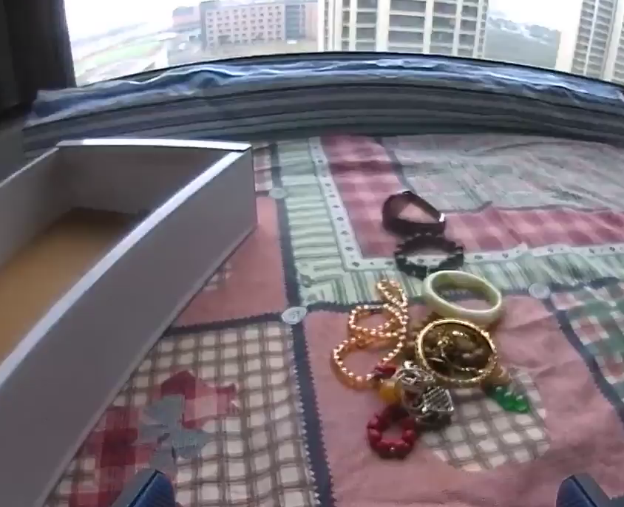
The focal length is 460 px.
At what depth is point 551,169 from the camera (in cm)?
67.1

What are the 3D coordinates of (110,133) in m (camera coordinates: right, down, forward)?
(-0.343, -0.217, 0.711)

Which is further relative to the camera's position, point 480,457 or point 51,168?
point 51,168

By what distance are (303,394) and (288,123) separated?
52.6cm

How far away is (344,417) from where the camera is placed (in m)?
0.309

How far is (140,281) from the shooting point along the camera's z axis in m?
0.347

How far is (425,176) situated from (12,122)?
2.519ft

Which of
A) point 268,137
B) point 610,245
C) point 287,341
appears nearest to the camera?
point 287,341

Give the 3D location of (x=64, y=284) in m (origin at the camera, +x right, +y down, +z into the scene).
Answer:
(-0.273, 0.022, 0.450)

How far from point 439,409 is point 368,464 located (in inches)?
2.60

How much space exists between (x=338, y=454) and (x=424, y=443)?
0.200 feet

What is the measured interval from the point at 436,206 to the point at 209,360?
35.3 cm

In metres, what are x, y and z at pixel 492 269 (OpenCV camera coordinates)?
(0.188, 0.012, 0.455)

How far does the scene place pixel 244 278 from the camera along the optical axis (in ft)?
1.481

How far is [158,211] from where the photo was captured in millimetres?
375

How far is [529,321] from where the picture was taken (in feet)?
1.260

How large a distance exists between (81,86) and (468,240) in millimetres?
727

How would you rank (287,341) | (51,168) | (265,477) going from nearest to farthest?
1. (265,477)
2. (287,341)
3. (51,168)

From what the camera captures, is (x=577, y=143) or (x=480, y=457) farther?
(x=577, y=143)

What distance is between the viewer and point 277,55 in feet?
2.643

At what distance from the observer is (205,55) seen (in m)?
0.831

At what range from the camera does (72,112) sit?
0.695 metres

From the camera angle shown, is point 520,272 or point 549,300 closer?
point 549,300
